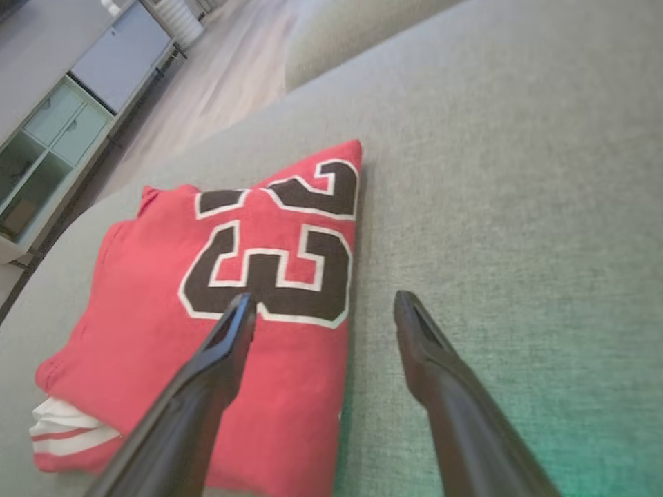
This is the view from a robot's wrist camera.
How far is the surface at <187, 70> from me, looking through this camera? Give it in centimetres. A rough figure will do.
249 centimetres
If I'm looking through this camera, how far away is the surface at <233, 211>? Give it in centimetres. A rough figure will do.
15 centimetres
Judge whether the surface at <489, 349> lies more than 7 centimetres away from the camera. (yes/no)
yes
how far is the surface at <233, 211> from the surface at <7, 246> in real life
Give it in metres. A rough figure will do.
2.04 metres
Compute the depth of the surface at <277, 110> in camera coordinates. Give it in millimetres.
308 millimetres
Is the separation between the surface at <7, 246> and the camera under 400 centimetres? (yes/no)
yes
